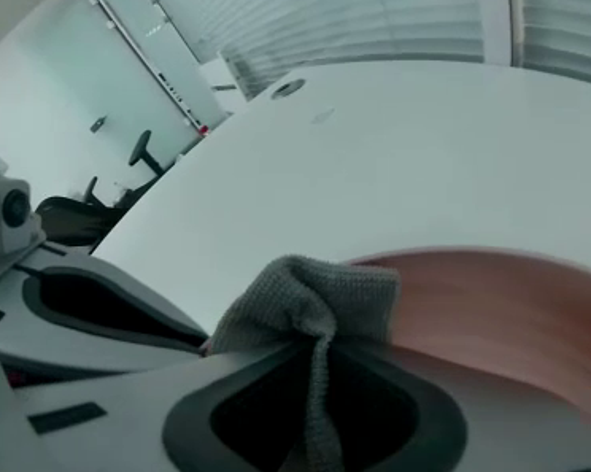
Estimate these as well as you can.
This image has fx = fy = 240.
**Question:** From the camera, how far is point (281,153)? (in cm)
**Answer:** Around 25.7 cm.

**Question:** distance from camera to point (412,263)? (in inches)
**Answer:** Around 3.9 in.

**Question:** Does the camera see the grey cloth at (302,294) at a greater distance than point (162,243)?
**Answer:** No.

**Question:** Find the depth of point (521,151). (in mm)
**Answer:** Around 116 mm.

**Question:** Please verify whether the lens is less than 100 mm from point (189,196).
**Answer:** No.

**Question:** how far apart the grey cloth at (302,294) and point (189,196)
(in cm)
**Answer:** Around 25.8 cm.

